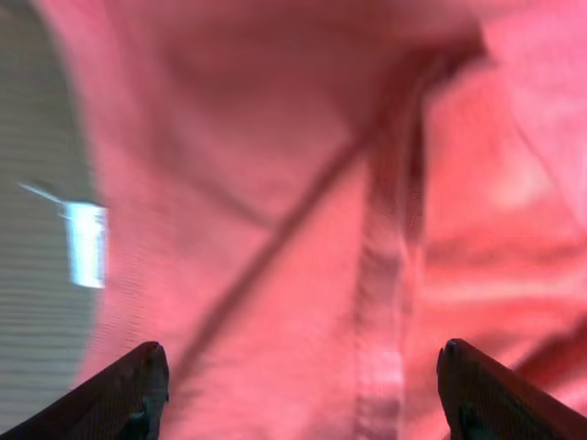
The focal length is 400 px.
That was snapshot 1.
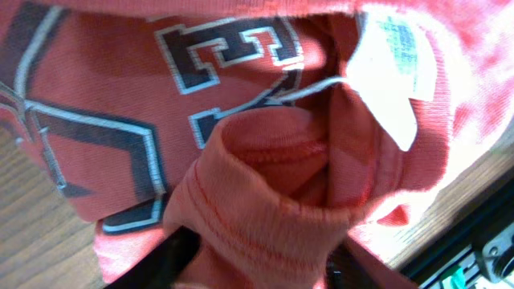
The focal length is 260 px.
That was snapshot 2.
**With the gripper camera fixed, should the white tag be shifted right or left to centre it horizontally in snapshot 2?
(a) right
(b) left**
(b)

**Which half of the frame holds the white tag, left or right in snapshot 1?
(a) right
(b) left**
(b)

